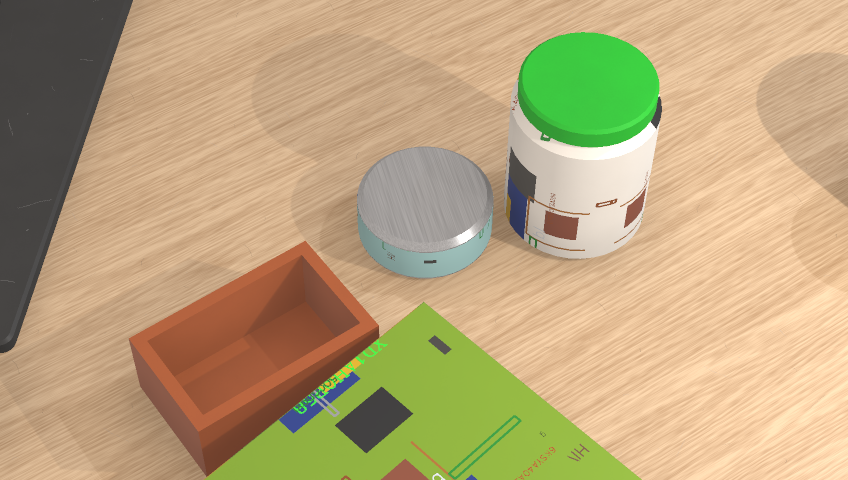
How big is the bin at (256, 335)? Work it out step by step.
True span ≈ 12.7 cm
Endpoints: (160, 413), (333, 274)
Span in the image = √((333 - 160)² + (413 - 274)²) = 222 px
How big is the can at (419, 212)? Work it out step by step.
True span ≈ 8.3 cm
Endpoints: (357, 212), (492, 212)
Span in the image = 492 - 357 = 135 px
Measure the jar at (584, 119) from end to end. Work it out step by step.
True span ≈ 14.0 cm
Endpoints: (572, 257), (592, 33)
Span in the image = √((592 - 572)² + (257 - 33)²) = 225 px
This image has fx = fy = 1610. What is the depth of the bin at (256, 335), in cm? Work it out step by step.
Depth = focal length · true span / span in the image = 1610 · 12.7 / 222 = 92.1 cm
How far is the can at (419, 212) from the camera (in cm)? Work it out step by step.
Depth = focal length · true span / span in the image = 1610 · 8.3 / 135 = 99.0 cm
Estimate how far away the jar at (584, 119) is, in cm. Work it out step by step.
Depth = focal length · true span / span in the image = 1610 · 14.0 / 225 = 100.2 cm
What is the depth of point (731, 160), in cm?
106.3
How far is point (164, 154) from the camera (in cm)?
106.3
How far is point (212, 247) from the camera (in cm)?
101.6
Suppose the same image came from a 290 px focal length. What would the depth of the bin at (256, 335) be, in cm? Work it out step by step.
Depth = focal length · true span / span in the image = 290 · 12.7 / 222 = 16.6 cm
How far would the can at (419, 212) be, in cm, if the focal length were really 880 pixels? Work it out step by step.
Depth = focal length · true span / span in the image = 880 · 8.3 / 135 = 54.1 cm
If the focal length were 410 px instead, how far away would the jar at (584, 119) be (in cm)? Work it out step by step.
Depth = focal length · true span / span in the image = 410 · 14.0 / 225 = 25.5 cm
